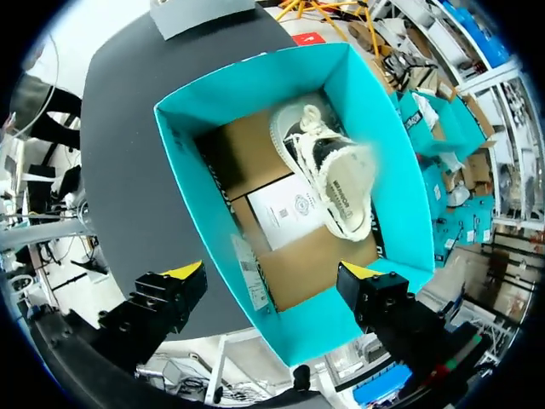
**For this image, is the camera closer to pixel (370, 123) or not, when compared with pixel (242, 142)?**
Yes

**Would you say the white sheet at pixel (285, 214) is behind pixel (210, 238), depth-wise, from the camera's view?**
Yes

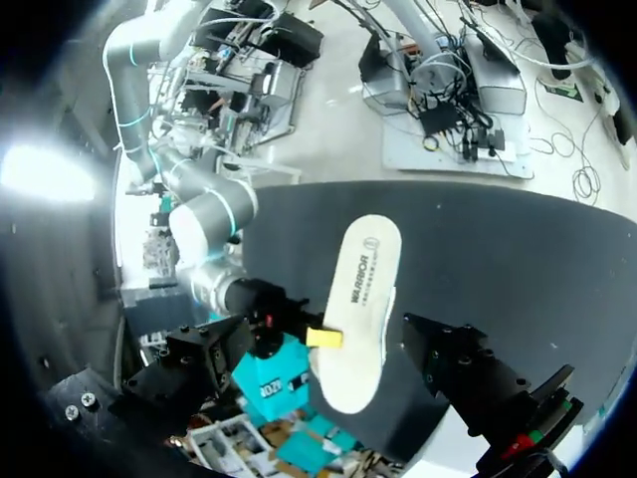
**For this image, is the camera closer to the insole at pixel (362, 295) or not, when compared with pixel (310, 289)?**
Yes

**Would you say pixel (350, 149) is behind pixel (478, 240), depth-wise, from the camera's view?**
Yes

